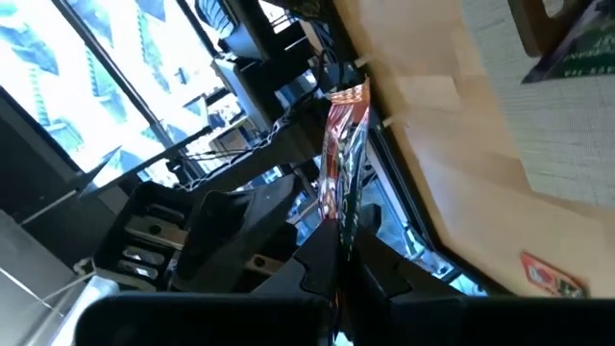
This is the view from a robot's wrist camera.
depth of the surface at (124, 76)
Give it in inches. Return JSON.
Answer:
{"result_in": 107.9}
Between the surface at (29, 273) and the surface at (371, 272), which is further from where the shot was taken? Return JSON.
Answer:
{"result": "surface at (29, 273)"}
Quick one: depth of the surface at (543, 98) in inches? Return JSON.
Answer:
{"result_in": 9.9}
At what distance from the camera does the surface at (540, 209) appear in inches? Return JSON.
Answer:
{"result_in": 13.0}
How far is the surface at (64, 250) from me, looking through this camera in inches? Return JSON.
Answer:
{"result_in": 109.4}
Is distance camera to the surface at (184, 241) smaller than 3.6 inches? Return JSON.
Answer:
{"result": false}
